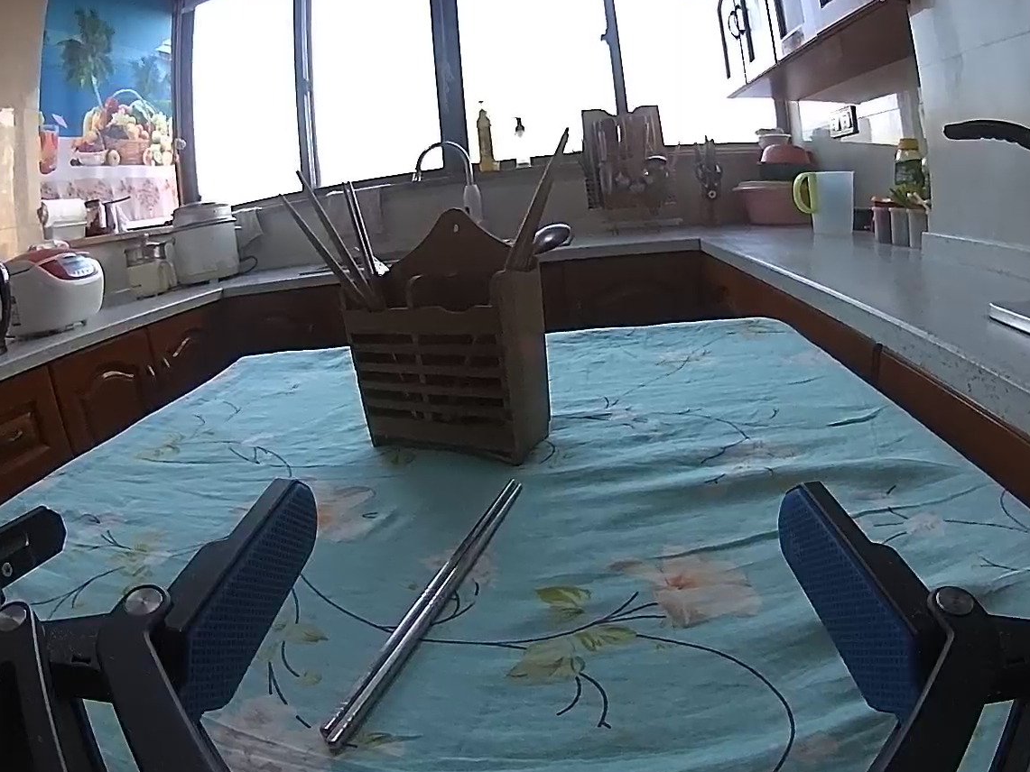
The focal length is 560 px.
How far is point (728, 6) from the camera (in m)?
1.612
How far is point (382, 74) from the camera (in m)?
2.080
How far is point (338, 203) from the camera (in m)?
1.978
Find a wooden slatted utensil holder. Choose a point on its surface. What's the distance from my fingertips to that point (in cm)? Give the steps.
Where the fingertips would meet: pixel (549, 475), depth: about 12.9 cm
Wooden slatted utensil holder: pixel (450, 363), depth: about 39.9 cm
Ahead = object depth - fingertip depth = 39.9 - 12.9 = 27.0 cm
Right of the fingertips: about -7.0 cm
Down from the fingertips: about -0.6 cm
Total distance = sqrt(ahead^2 + right^2 + down^2) = sqrt(27.0^2 + (-7.0)^2 + (-0.6)^2) = 27.9 cm
